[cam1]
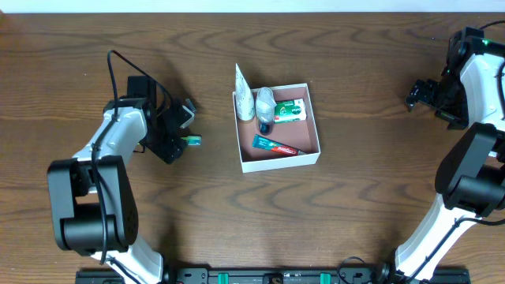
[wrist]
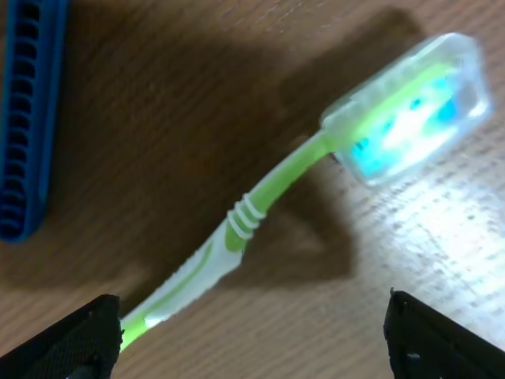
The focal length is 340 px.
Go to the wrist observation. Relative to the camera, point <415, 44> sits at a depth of 8.8 cm.
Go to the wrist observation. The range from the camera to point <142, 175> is 9.8 cm.
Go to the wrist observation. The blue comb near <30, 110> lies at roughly 8.6 cm from the camera.
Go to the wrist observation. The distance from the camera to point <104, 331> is 8.7 cm.
